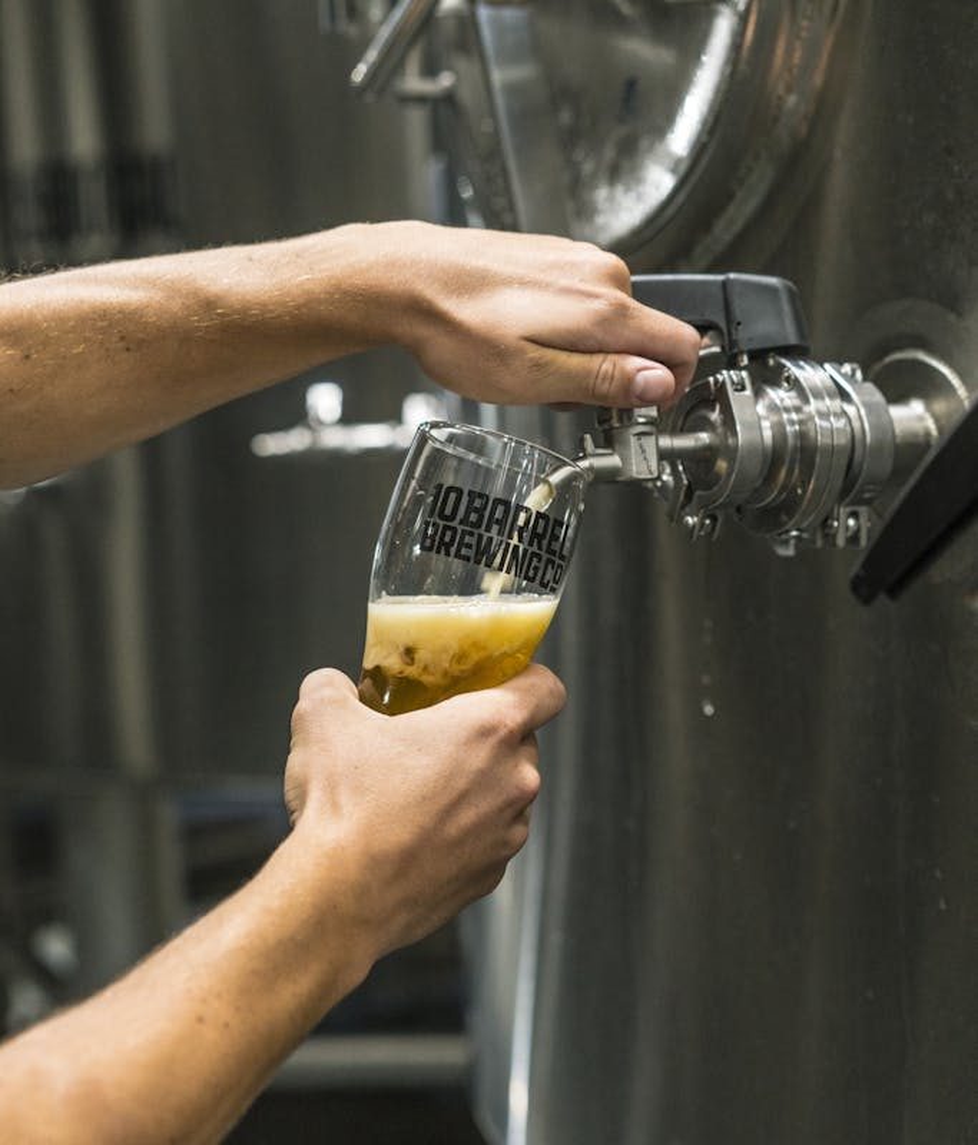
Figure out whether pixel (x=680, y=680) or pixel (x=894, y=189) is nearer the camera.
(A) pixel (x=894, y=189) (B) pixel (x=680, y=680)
A
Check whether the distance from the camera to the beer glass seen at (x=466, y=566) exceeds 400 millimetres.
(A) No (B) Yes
B
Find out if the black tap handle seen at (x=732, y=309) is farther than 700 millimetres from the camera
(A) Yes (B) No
A
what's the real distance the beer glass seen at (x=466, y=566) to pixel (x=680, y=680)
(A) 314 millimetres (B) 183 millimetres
A
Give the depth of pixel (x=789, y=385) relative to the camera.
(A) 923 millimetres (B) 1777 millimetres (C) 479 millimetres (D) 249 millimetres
A
